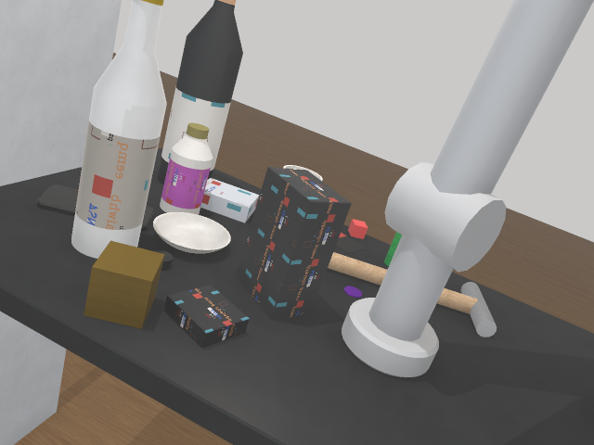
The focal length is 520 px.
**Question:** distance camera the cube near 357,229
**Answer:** 881 mm.

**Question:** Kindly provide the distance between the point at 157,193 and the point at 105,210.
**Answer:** 238 mm.

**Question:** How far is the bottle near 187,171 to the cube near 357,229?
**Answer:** 310 mm.

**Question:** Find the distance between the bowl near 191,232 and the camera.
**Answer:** 717 mm.

